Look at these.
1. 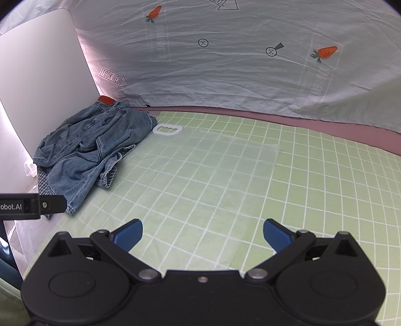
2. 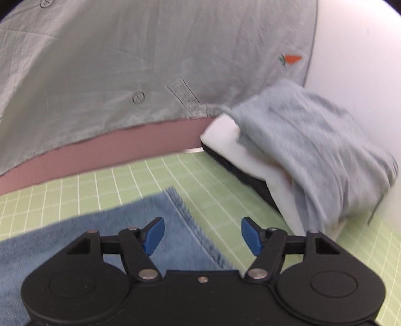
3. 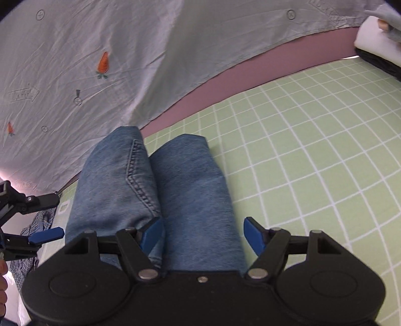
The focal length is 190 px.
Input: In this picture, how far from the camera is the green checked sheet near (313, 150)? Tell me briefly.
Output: Depth: 21.6cm.
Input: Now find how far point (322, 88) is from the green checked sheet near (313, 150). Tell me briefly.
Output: Straight line: 16.6cm.
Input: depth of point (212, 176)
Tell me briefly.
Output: 24.0cm, roughly.
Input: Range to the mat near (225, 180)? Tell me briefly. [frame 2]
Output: Roughly 38.0cm.
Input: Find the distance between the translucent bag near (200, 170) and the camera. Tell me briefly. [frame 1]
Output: Around 39.3cm.
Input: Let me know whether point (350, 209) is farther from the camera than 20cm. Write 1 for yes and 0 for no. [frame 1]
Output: 1
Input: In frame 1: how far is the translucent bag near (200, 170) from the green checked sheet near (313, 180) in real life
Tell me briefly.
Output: 23.5cm
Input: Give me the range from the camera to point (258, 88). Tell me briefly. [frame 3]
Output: It's roughly 36.7cm from the lens.
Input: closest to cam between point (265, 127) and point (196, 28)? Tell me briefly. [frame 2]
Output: That would be point (265, 127).
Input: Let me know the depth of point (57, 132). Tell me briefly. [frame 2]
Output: 28.2cm from the camera.
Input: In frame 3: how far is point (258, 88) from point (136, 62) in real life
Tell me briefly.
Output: Just about 27.0cm.
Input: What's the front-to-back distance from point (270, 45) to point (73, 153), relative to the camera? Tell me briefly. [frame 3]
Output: 20.4cm behind.
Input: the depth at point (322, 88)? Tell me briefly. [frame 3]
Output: The depth is 27.7cm.
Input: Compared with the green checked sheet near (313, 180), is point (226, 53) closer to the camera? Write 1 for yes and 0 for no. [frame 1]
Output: 0
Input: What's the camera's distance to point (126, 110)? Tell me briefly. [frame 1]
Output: Looks like 54.8cm.
